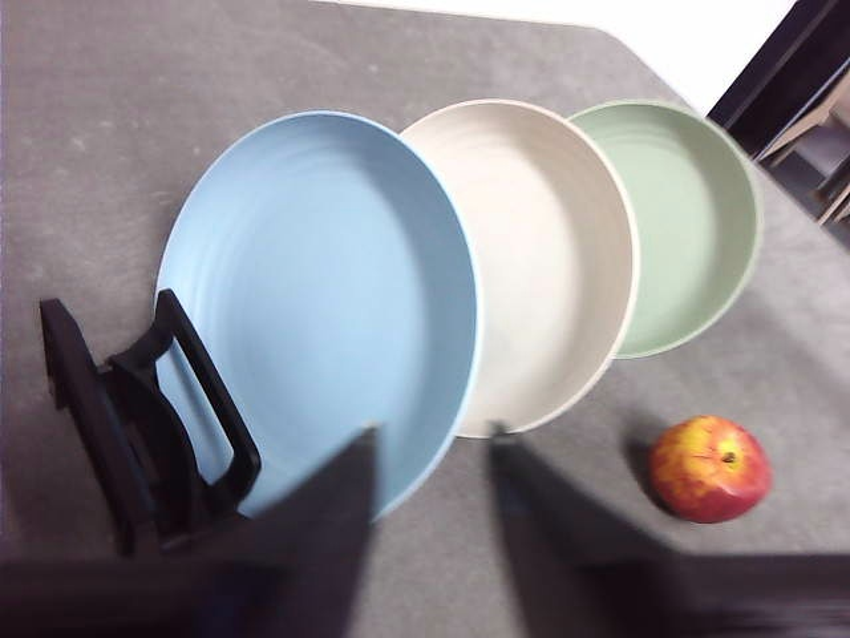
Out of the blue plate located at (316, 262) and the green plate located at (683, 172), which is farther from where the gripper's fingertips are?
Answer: green plate
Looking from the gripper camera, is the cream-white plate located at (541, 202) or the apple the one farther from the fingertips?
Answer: apple
